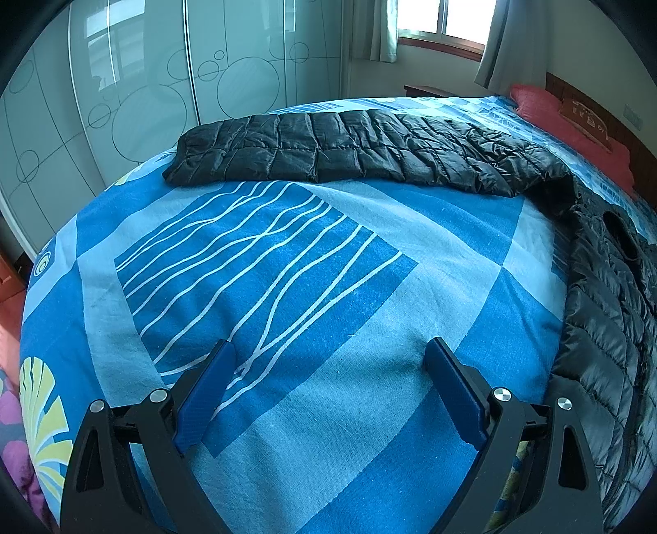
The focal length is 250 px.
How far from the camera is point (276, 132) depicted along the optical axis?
8.34 inches

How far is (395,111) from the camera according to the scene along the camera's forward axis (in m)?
0.34

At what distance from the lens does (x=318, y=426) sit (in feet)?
0.28

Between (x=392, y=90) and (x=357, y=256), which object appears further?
(x=392, y=90)

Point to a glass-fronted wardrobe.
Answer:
[143,82]

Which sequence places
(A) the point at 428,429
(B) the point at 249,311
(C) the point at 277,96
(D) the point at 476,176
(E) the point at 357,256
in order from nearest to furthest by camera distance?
(A) the point at 428,429 < (B) the point at 249,311 < (E) the point at 357,256 < (D) the point at 476,176 < (C) the point at 277,96

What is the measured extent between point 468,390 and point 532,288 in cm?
10.2

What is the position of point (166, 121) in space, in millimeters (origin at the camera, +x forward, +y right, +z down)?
(1011, -932, -874)

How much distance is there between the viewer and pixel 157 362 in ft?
0.31

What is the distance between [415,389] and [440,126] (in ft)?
0.94

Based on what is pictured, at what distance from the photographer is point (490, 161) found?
0.640 feet

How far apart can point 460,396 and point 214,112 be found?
1687mm

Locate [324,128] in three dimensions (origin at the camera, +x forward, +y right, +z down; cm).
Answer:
(22.0, -0.6, -14.5)

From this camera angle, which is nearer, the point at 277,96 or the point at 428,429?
the point at 428,429

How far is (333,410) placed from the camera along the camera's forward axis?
88 mm

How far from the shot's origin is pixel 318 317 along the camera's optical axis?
11.2 centimetres

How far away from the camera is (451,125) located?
0.25m

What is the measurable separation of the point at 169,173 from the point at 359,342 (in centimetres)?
21.4
